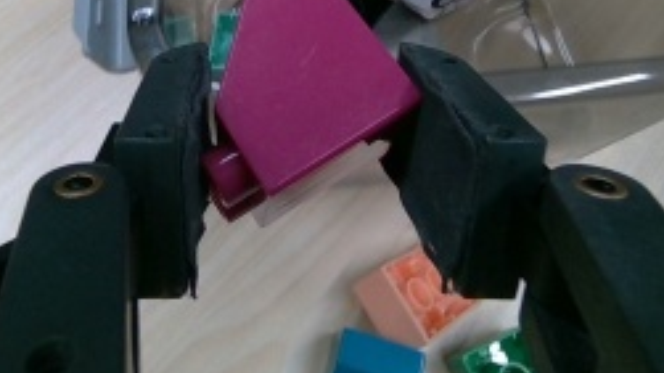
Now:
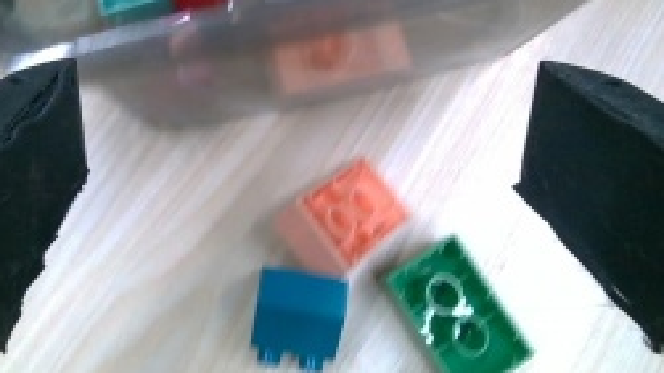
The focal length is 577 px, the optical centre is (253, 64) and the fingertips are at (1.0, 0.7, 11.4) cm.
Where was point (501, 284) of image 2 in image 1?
out of view
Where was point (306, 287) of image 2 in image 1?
[385, 351]
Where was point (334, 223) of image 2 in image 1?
[413, 295]
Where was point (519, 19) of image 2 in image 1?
[591, 128]
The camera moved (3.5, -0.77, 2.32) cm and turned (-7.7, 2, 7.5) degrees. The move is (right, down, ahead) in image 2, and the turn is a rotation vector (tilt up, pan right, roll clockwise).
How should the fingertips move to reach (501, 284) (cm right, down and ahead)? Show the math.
Same point in image 1: out of view, so can't triangulate
Depth by eye ~ 23.3 cm
Right of the camera = (x - centre x) * depth / focal length = (501 - 253) * 23.3 / 577 = 10.0 cm
Down from the camera = (y - centre y) * depth / focal length = (284 - 64) * 23.3 / 577 = 8.9 cm
From the fingertips = (right, down, depth) - fingertips = (10.0, 8.9, 23.3) - (1.0, 0.7, 11.4) = (9.0, 8.2, 11.9) cm
Between the fingers? no
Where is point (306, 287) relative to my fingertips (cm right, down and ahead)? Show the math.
Same point in image 1: (385, 351)
Lens distortion: small
Without the rotation = (385, 351) rotated by (7.7, -2, -7.5) degrees = (387, 241)
Parallax in x = 387 - 306 = 81 px
Pixels from centre = 387 - 253 = 134 px
Depth = (focal length * move right - pixels from centre * move ahead) / parallax = (577 * 3.5 - 134 * 2.32) / 81 = (2019.5 - 310.88) / 81 = 1708.62 / 81 = 21.1 cm
Right of the camera = (x - centre x) * depth / focal length = (306 - 253) * 21.1 / 577 = 1.9 cm
Down from the camera = (y - centre y) * depth / focal length = (287 - 64) * 21.1 / 577 = 8.2 cm
From the fingertips = (right, down, depth) - fingertips = (1.9, 8.2, 21.1) - (1.0, 0.7, 11.4) = (0.9, 7.5, 9.7) cm
Between the fingers? no
